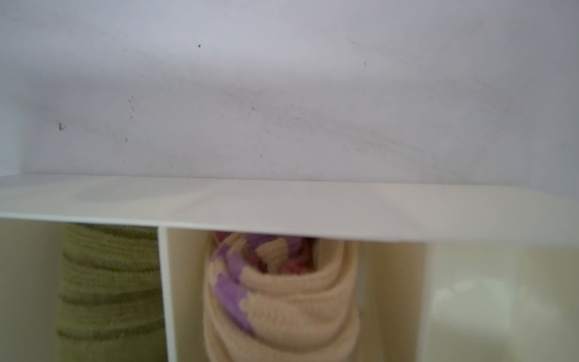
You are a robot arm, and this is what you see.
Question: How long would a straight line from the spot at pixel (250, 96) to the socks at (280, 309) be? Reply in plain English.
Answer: 0.098 meters

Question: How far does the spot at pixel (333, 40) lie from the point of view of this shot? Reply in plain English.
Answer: 0.118 meters from the camera.

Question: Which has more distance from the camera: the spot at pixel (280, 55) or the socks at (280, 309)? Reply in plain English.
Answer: The spot at pixel (280, 55) sits farther back.

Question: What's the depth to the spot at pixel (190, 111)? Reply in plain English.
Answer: Depth: 0.130 meters.

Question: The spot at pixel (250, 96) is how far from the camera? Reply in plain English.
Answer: Looks like 0.126 meters.

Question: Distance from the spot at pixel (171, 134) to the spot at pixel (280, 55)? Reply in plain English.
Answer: 0.072 meters

